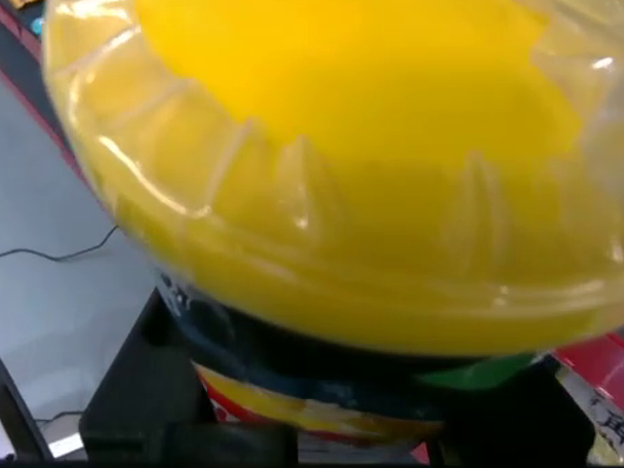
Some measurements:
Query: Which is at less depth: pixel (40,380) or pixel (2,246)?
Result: Pixel (40,380) is nearer.
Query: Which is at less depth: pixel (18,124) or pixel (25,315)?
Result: Pixel (25,315) is nearer.
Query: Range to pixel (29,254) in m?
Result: Close to 1.29m.
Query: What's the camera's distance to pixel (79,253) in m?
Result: Somewhere near 1.29m.
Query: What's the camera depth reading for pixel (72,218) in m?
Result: About 1.34m from the camera.
